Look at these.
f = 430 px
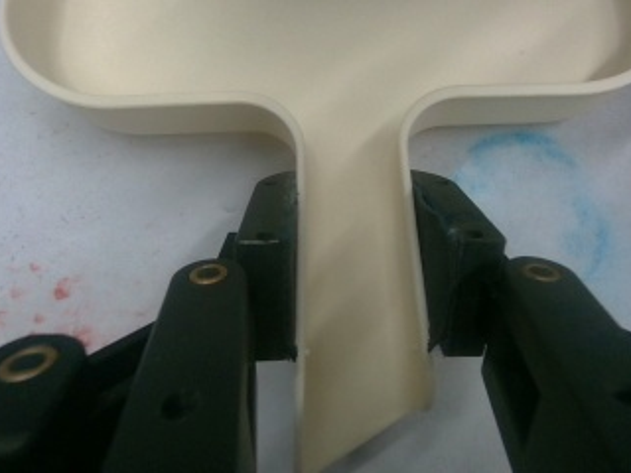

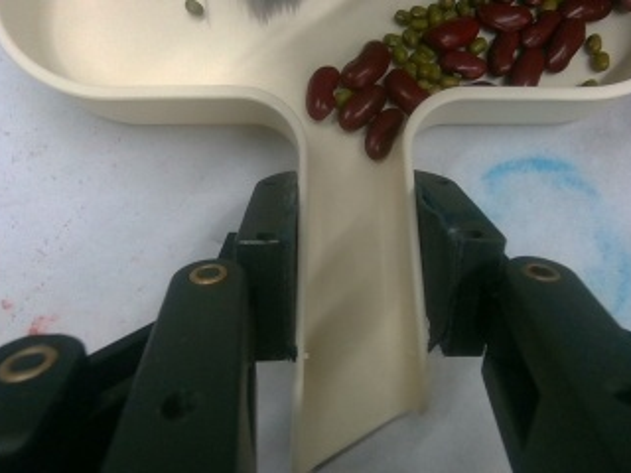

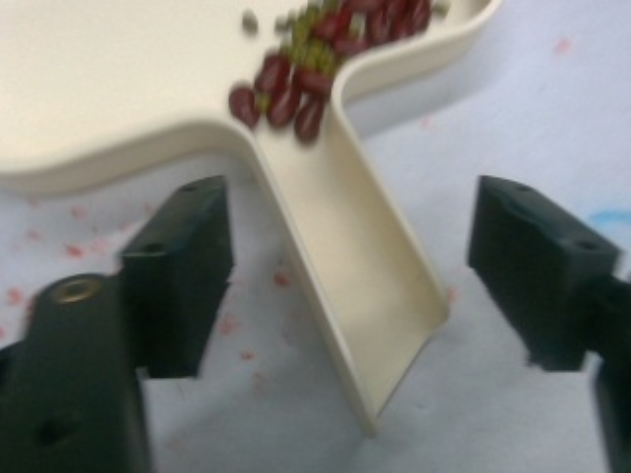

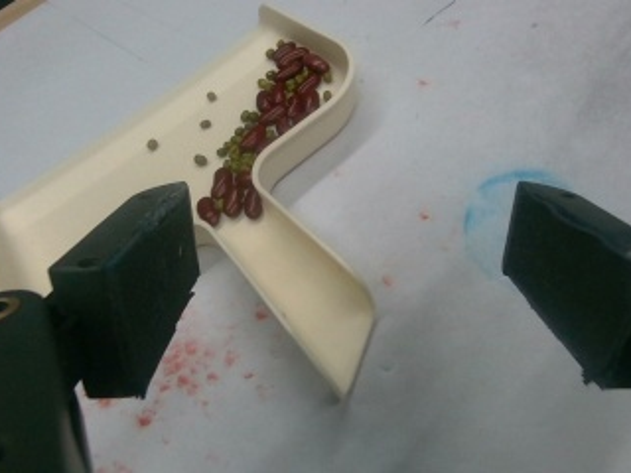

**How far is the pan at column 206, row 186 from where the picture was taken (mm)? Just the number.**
191

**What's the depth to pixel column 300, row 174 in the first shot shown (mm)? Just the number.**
96

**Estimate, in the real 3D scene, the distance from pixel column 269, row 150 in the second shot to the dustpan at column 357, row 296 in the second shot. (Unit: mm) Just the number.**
43

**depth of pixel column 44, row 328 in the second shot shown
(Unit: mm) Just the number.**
109

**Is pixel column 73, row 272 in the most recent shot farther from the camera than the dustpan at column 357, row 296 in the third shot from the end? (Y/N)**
N

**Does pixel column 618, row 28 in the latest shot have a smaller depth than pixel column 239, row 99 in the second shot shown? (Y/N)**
N

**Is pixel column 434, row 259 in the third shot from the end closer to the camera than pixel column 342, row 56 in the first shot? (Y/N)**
Y

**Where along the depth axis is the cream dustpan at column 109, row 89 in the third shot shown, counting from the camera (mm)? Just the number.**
131

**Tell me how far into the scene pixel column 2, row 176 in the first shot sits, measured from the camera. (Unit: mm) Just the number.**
127

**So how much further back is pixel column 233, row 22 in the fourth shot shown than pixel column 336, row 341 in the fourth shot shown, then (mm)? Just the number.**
117

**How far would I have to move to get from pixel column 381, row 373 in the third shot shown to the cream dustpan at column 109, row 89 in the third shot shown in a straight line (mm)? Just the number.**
115

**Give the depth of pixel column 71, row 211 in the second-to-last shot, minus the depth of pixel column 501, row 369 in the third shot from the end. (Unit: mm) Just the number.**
48

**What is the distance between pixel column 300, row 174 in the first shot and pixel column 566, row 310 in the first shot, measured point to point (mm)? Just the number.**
59

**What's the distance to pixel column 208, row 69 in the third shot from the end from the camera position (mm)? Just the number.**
115

